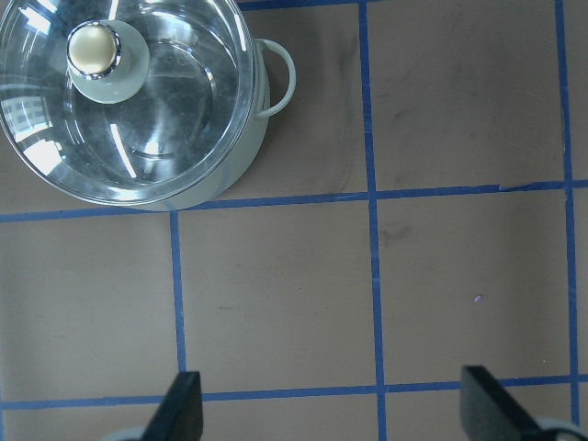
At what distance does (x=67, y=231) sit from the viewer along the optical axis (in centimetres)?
52.3

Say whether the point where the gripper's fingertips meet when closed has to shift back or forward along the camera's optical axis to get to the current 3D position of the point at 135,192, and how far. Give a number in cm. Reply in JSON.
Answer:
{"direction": "forward", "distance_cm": 23.2}

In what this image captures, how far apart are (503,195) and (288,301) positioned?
0.955ft

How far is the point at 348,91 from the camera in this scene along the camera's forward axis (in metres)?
0.511

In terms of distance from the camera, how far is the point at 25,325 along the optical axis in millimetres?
529

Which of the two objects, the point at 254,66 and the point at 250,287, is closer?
the point at 254,66

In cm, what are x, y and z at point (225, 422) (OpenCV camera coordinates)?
(-9.2, 25.5, 52.7)

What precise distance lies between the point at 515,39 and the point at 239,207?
0.388 metres

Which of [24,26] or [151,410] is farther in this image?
[151,410]

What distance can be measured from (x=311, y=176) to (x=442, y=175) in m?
0.157

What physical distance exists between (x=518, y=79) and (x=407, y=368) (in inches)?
14.73

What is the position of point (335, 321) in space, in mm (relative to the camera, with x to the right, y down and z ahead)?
(44, 127, 520)

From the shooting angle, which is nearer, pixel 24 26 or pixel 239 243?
pixel 24 26

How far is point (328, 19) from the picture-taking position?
0.509m

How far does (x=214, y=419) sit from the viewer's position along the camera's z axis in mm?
528

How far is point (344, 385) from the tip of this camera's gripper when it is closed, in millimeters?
394

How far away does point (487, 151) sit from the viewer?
510 mm

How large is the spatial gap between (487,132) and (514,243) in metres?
0.138

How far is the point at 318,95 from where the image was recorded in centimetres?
51.2

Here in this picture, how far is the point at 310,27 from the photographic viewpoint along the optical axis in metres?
0.510

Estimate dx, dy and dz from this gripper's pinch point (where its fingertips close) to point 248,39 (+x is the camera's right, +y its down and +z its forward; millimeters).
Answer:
(-56, -218, 218)

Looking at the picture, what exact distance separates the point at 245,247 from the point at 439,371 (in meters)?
0.282

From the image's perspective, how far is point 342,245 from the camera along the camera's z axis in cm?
51.7

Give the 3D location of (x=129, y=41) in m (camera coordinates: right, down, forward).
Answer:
(-0.137, -0.142, 0.341)

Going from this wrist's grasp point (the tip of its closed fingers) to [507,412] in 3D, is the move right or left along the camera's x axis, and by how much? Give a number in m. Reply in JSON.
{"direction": "right", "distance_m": 0.046}
